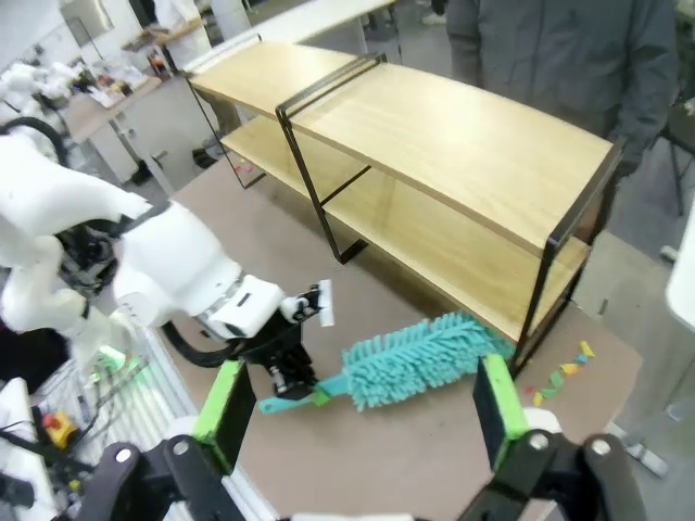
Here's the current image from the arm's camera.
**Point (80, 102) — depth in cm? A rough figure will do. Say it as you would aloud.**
Two hundred seven centimetres

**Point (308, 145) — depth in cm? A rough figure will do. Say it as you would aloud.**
Eighty centimetres

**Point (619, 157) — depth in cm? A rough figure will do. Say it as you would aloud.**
Thirty-seven centimetres

